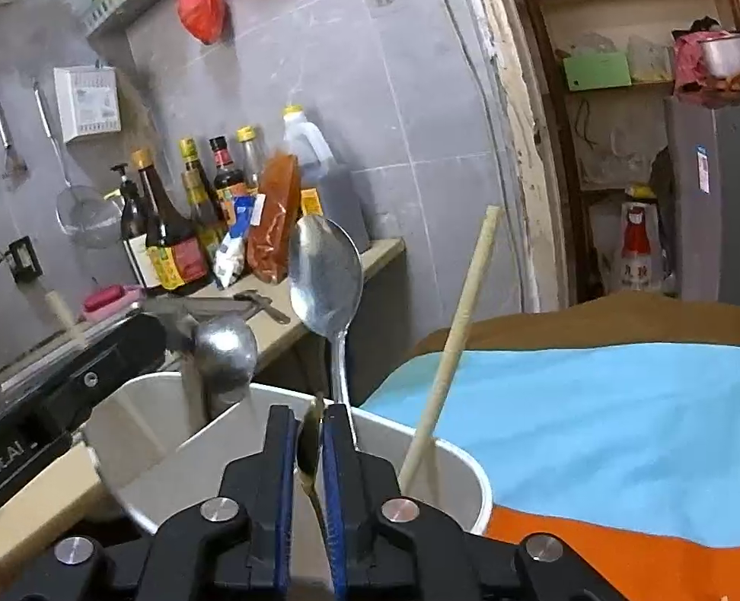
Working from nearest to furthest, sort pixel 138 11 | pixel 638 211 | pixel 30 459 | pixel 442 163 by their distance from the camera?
1. pixel 30 459
2. pixel 442 163
3. pixel 138 11
4. pixel 638 211

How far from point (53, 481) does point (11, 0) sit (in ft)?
3.013

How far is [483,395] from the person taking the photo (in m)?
0.313

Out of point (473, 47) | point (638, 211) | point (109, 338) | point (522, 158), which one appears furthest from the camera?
point (638, 211)

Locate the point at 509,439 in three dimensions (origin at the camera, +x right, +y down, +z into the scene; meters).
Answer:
(0.088, 0.084, 0.272)

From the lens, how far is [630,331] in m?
0.319

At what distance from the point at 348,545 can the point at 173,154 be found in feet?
3.319

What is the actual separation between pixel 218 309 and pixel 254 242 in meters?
0.130

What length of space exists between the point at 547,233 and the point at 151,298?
2.283 ft

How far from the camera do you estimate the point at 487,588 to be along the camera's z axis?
0.216 ft

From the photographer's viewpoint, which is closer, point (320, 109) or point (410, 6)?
point (410, 6)

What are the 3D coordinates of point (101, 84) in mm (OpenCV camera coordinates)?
(-517, -437, 745)

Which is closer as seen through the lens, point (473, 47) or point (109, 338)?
point (109, 338)

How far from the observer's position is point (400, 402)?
0.337 meters

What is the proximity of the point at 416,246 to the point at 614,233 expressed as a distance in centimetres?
135.0

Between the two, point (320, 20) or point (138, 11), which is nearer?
point (320, 20)

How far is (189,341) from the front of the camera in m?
0.189

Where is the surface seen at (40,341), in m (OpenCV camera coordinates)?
(-0.615, 0.081, 0.723)

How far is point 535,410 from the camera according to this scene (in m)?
0.284

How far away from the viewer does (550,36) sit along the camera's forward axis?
61.01 inches

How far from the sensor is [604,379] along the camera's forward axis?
28.5 centimetres

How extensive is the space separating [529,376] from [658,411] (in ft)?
0.324

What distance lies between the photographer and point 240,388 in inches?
7.56
